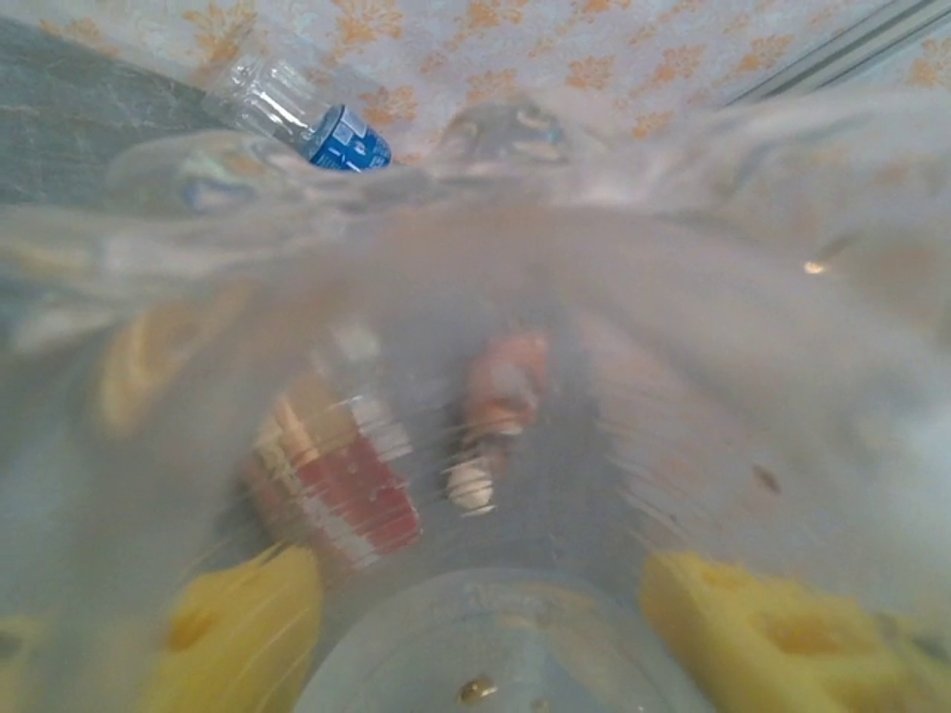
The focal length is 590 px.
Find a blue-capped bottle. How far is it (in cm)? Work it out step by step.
Position in the image: (283, 89)
Opposite edges: (228, 62), (385, 141)
Apparent span = √((385 − 228)² + (141 − 62)²) = 176 px
Actual span ≈ 12.1 cm
Distance = focal length × actual span / apparent span = 590 × 12.1 / 176 = 40.6 cm
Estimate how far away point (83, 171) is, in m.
0.315
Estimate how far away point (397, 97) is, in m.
0.489
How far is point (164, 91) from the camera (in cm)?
37.4
